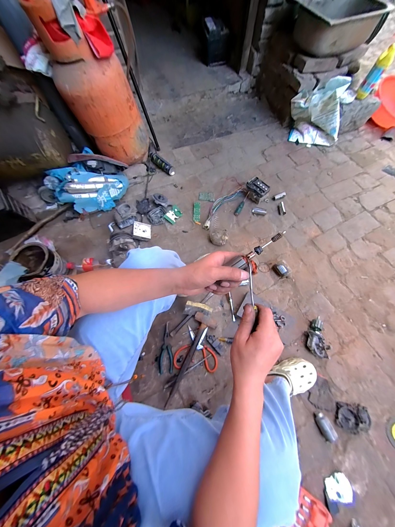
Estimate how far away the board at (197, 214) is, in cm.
103.2
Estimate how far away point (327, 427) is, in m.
0.619
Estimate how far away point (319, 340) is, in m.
0.731
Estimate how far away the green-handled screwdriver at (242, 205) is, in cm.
104.7
